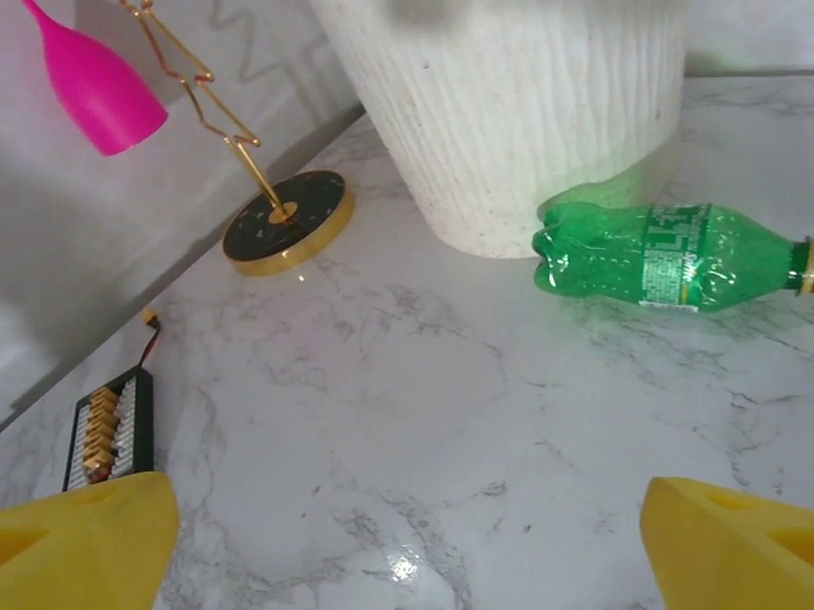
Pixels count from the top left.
Along where the gripper points, the separation between its tips and the green bottle at 696,257 is 7.3 inches.
The off-center distance of the green bottle at 696,257 from the gripper centerline is 6.0 inches to the right.
